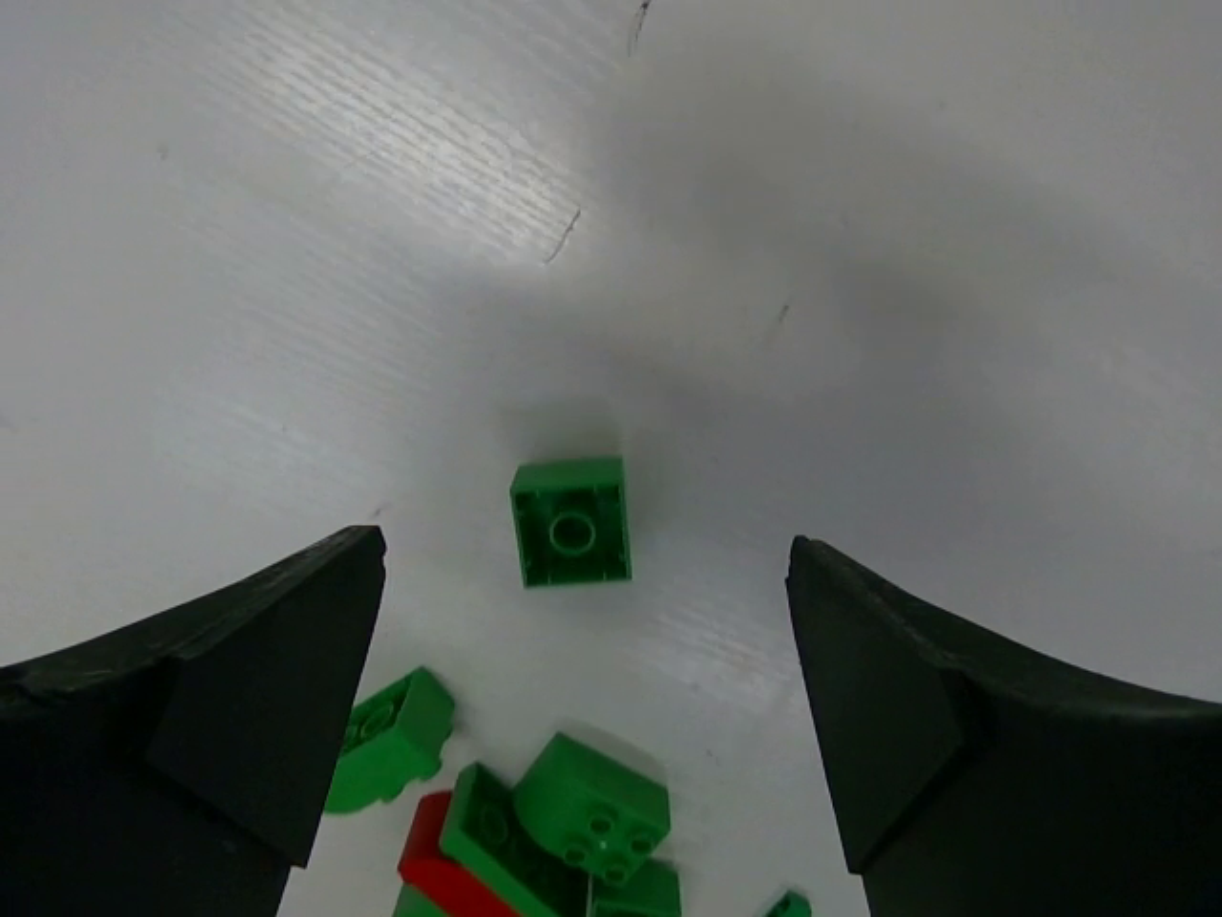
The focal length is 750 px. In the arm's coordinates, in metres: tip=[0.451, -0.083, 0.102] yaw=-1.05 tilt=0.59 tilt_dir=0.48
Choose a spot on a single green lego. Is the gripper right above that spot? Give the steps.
Single green lego: at (569, 520)
Where the gripper would land: (583, 456)
Offset right in the image ≈ -0.005 m
Offset up in the image ≈ -0.018 m
Image right, in the arm's axes = (cos(yaw), sin(yaw)) = (cos(-1.05), sin(-1.05)) = (0.498, -0.867)
Image up, in the arm's axes = (-sin(yaw), cos(yaw)) = (0.867, 0.498)
Move = offset right · image right + offset up · image up = -0.005 · (0.498, -0.867) + (-0.018) · (0.867, 0.498) = (-0.018, -0.005) m
Target = tip + move = (0.451, -0.083) + (-0.018, -0.005) = (0.433, -0.088) m
Distance to move = √((-0.018)² + (-0.005)²) = 0.019 m
Lined up (within 0.02 m)? 0.019 < 0.02, so yes
